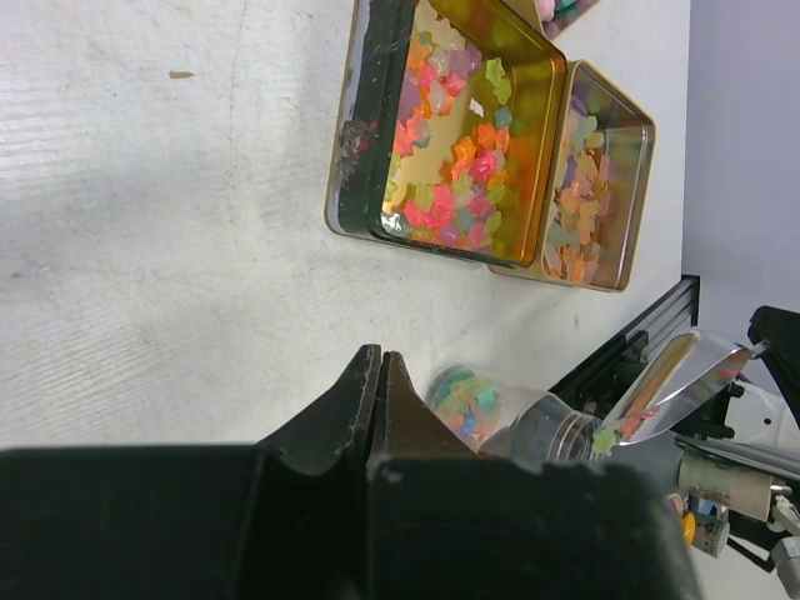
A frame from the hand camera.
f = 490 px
Input: How long do you think the shiny metal scoop is, in cm?
Output: It's about 9.5 cm long.
